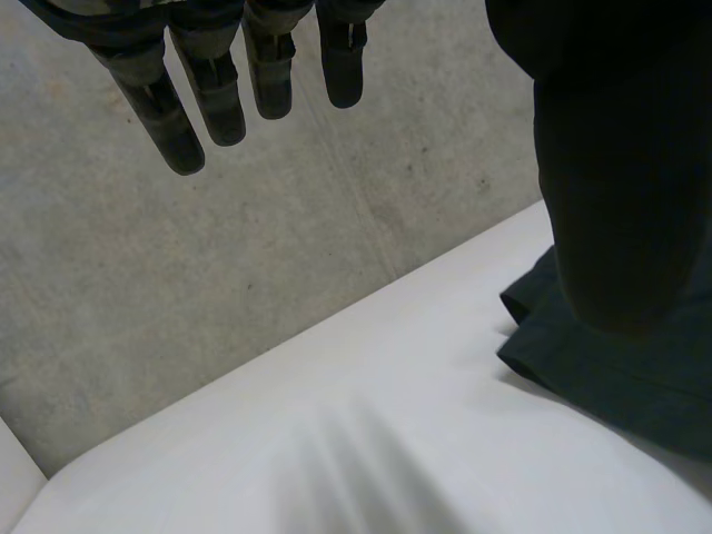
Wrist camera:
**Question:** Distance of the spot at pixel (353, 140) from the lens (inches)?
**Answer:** 26.4in

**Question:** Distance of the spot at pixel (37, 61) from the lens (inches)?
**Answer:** 21.6in

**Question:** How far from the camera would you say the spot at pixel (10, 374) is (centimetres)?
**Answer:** 57.5cm

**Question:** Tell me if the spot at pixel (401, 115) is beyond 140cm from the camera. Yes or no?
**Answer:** no

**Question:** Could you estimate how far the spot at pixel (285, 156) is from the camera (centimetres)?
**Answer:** 64.5cm

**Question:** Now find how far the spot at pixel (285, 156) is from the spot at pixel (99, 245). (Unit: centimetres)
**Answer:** 28.4cm

